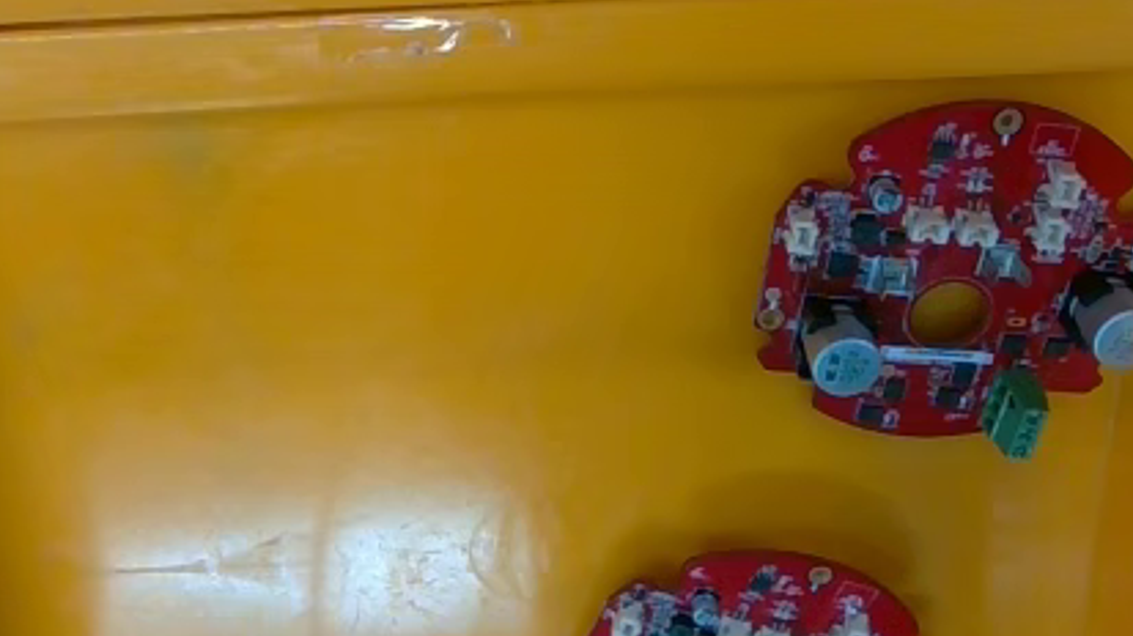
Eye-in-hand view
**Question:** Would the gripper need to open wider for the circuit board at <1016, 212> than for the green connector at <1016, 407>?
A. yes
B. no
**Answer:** A. yes

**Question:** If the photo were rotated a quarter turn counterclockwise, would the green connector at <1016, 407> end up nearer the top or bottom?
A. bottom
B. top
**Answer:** B. top

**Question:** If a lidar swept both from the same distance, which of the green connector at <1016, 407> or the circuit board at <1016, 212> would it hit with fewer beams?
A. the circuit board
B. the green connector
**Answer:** B. the green connector

